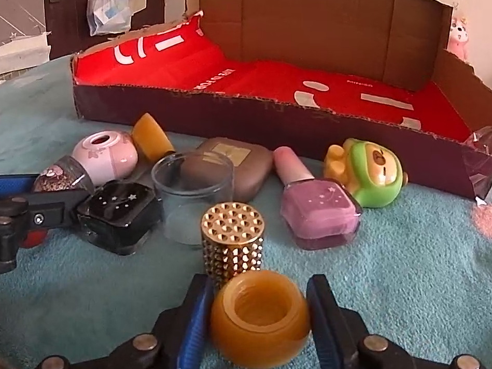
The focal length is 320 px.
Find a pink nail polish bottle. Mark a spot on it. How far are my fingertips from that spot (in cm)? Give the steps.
Where the fingertips would meet: at (261, 290), depth ≈ 12.9 cm
Pink nail polish bottle: at (322, 215), depth ≈ 15.1 cm
Ahead = object depth - fingertip depth = 15.1 - 12.9 = 2.2 cm
Right of the fingertips ≈ 3.0 cm
Down from the fingertips ≈ -3.0 cm
Total distance = √(ahead² + right² + down²) = √(2.2² + 3.0² + (-3.0)²) = 4.8 cm
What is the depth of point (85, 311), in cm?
11.5
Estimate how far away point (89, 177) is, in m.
0.160
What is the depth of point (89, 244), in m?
0.146
